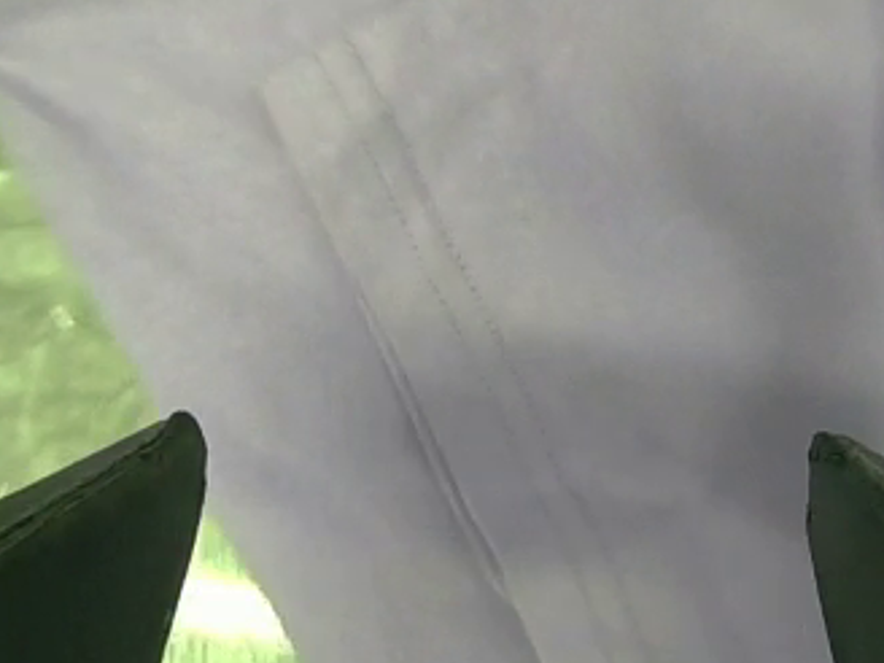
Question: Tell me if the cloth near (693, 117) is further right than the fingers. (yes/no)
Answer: Yes.

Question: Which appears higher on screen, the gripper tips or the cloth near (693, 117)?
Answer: The cloth near (693, 117).

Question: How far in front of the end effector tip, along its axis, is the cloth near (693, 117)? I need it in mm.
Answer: 87

